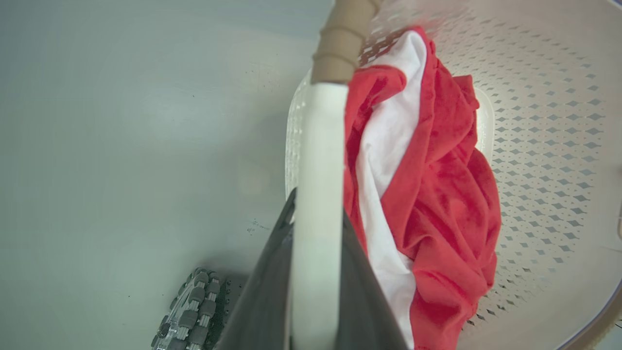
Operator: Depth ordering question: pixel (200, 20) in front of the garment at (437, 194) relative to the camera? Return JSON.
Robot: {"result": false}
